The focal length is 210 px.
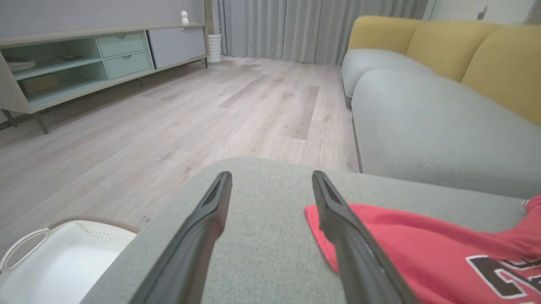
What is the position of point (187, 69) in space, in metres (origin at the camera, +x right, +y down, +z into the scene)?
(-1.090, -1.196, 2.660)

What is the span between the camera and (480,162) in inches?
18.28

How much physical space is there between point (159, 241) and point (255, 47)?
3854 millimetres

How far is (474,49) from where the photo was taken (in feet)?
3.875

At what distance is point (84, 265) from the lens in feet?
1.556

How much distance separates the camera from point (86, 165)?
0.962 meters

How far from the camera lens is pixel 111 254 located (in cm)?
50.3

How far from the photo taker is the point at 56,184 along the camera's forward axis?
0.848 m

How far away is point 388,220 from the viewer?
0.814 ft

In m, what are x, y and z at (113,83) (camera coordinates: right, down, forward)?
(-1.180, -0.584, 1.503)

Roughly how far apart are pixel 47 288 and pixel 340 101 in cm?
202.2

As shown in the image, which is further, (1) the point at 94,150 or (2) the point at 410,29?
(2) the point at 410,29

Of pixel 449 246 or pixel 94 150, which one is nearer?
pixel 449 246

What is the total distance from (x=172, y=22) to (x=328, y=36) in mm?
2234

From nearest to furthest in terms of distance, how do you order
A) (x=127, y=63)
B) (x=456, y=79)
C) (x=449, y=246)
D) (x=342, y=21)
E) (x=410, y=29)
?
(x=449, y=246)
(x=456, y=79)
(x=127, y=63)
(x=410, y=29)
(x=342, y=21)

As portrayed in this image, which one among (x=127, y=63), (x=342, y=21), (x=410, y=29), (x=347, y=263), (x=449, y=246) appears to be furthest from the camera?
(x=342, y=21)

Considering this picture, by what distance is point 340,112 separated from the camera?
1.629 meters

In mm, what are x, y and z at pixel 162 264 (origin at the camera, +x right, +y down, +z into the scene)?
(-31, 30, 57)

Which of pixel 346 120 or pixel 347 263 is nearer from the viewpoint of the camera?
pixel 347 263

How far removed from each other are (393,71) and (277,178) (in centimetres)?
124.0

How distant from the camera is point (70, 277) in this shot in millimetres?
449

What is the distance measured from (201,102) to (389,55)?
175.3 cm

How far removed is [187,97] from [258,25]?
2.316 meters
